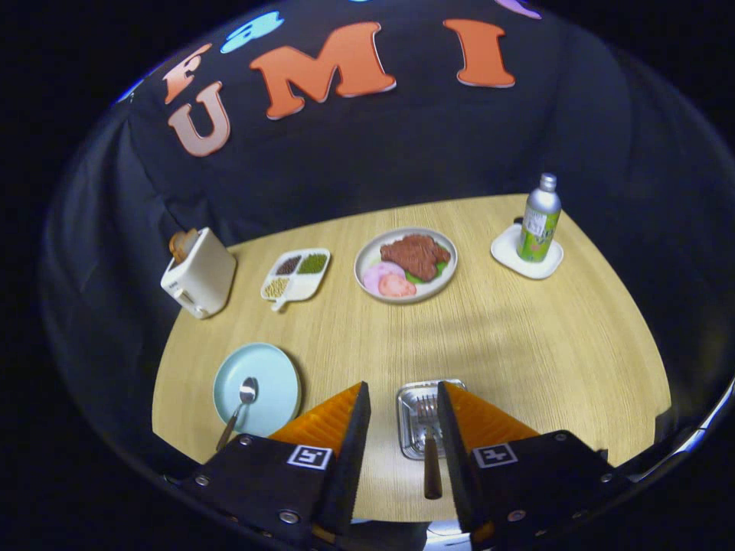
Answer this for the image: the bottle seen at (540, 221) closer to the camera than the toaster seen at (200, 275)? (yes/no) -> Yes.
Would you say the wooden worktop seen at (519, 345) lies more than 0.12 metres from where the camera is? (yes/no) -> Yes.
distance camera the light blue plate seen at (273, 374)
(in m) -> Approx. 0.390 metres.
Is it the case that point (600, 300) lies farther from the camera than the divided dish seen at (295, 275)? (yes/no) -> No.
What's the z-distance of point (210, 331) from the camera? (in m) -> Approx. 0.546 metres.
